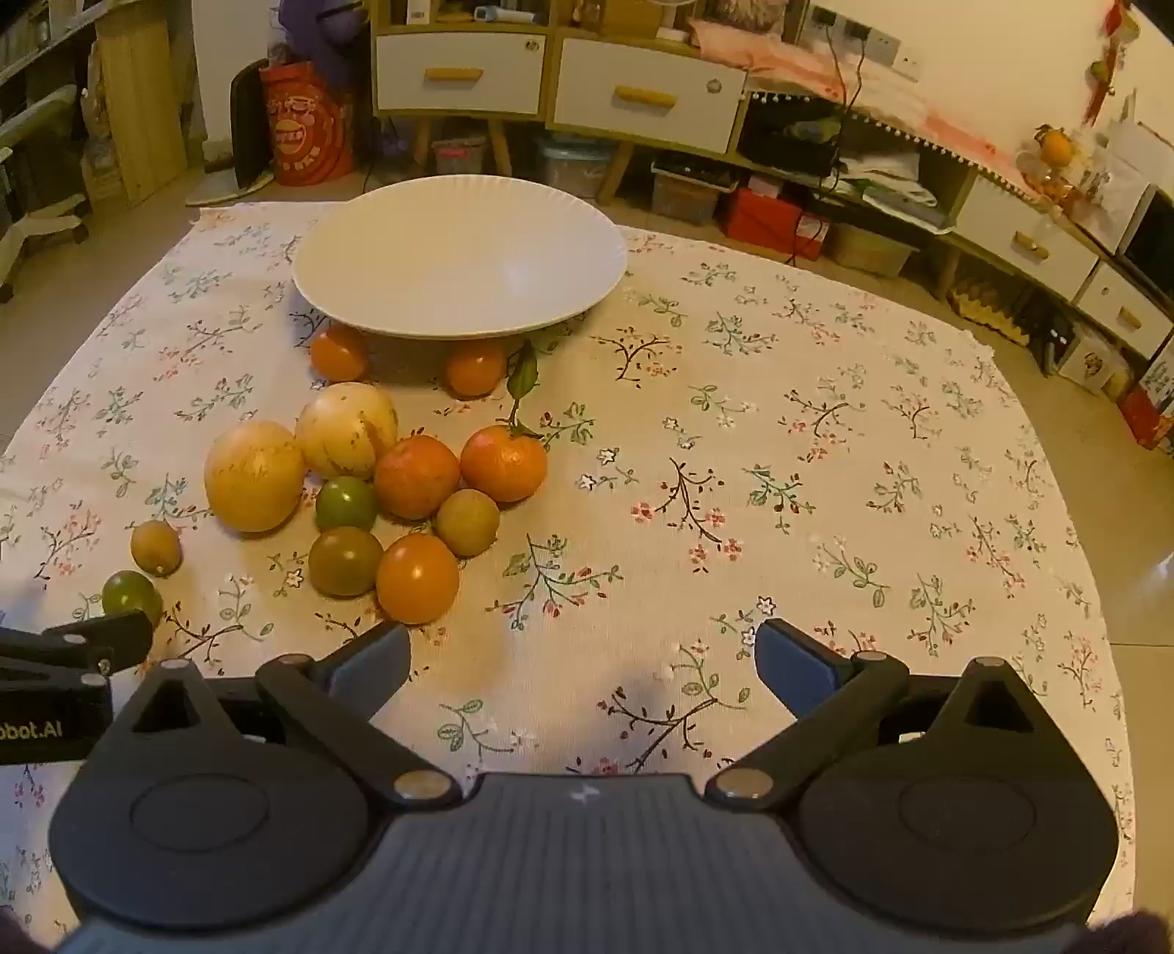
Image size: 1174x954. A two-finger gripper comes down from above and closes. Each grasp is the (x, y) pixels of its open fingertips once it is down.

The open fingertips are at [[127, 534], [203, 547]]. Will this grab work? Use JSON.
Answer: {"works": true}

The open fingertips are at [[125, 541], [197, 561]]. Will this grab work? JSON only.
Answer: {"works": true}

